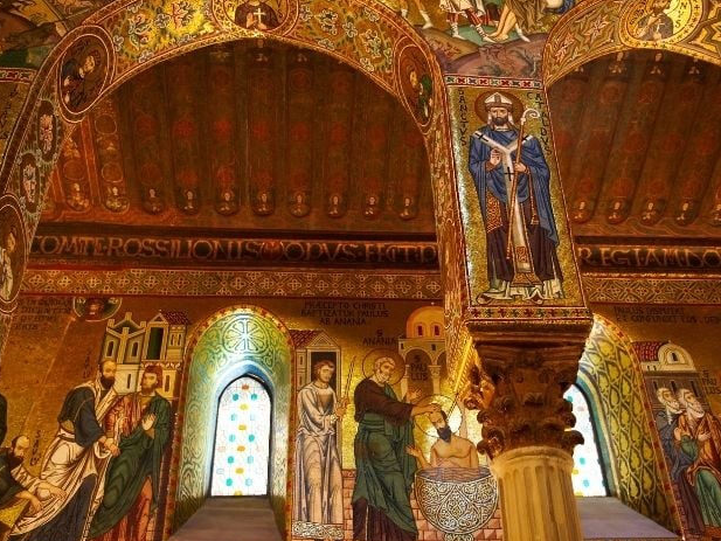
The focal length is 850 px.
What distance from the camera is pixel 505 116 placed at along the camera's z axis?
6.58m

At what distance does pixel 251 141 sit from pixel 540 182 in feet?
13.8

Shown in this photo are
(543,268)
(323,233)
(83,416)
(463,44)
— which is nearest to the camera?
(543,268)

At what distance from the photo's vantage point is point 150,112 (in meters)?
9.14

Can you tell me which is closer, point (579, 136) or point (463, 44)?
point (463, 44)

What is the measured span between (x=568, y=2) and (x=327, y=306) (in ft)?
13.1

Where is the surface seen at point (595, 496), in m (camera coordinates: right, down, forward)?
(2.44, 2.35, 8.81)

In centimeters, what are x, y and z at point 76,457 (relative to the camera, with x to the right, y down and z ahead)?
(-268, 176, 801)

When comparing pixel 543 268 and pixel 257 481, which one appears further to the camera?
pixel 257 481

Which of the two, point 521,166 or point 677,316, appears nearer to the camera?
point 521,166

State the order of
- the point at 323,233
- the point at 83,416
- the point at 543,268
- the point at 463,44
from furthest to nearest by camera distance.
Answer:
1. the point at 323,233
2. the point at 83,416
3. the point at 463,44
4. the point at 543,268

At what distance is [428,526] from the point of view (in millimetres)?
7796

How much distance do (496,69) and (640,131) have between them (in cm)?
348

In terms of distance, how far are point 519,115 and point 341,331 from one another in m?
3.40

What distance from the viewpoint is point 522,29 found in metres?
7.01

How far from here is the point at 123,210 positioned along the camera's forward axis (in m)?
9.80

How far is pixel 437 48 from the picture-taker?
270 inches

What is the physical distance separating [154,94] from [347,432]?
4.09 metres

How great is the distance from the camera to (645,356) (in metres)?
9.11

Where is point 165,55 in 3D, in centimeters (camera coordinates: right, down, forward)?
(-171, -189, 743)

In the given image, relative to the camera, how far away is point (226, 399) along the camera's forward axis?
30.0 ft

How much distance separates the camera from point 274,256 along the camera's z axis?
31.4 feet

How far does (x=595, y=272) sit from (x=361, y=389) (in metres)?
3.17
